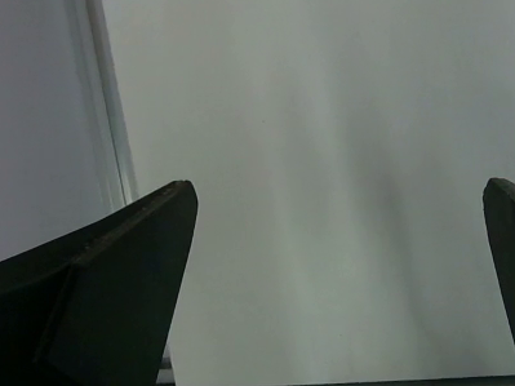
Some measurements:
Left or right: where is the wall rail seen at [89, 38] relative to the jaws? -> left
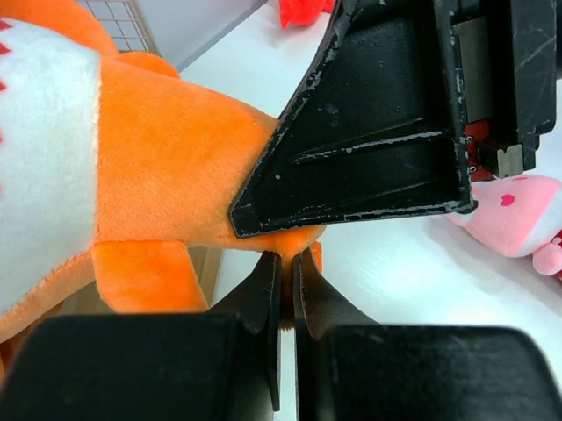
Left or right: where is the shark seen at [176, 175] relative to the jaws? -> left
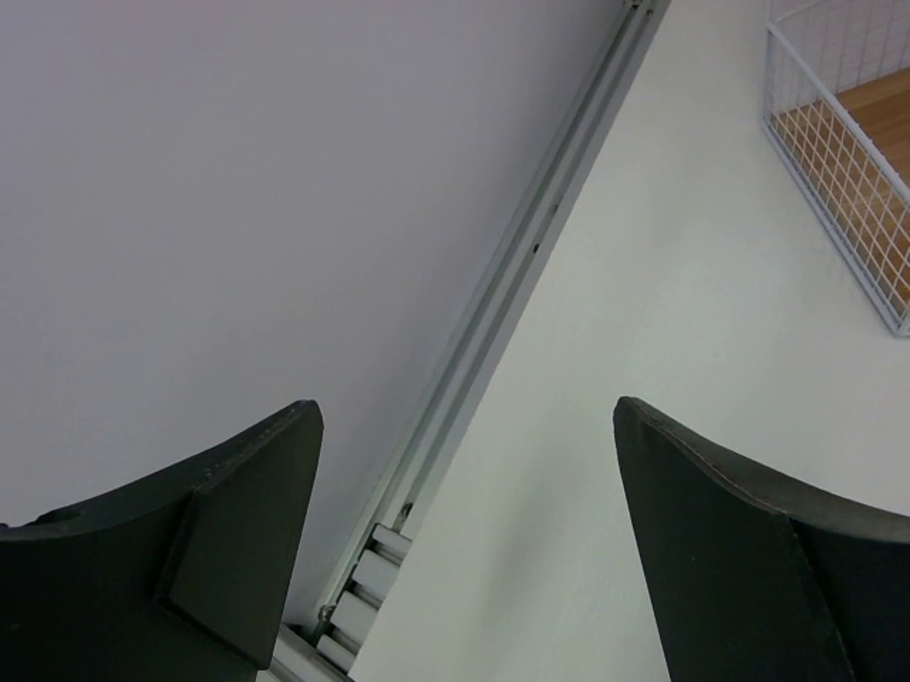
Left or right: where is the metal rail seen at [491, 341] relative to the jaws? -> right
